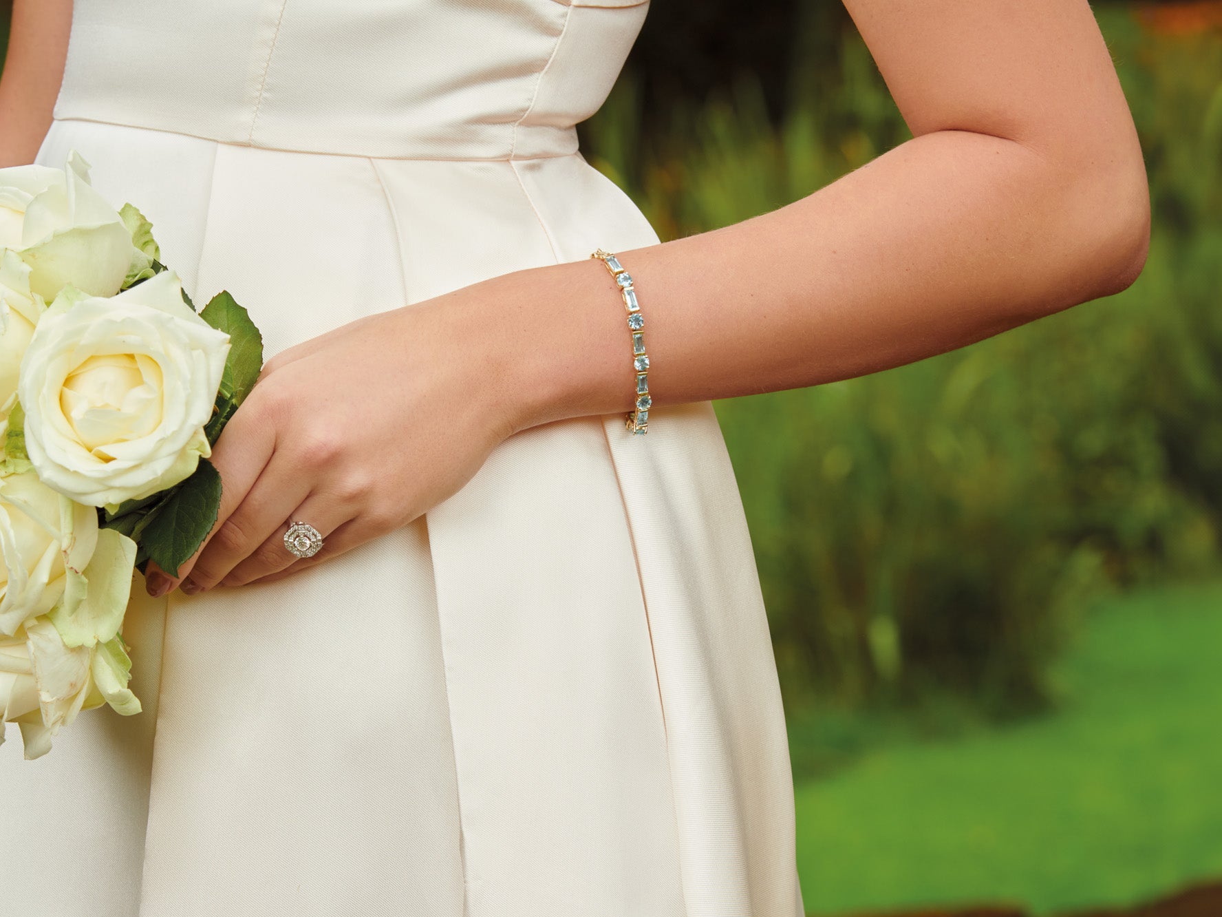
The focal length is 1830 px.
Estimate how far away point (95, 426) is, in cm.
56.4
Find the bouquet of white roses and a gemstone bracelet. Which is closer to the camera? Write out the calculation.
Bouquet of white roses: at (51, 445), depth ~ 56.0 cm
Gemstone bracelet: at (637, 341), depth ~ 66.8 cm
Depths: 56.0 < 66.8
Closer to the camera: bouquet of white roses
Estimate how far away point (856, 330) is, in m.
0.677
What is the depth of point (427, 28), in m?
0.694
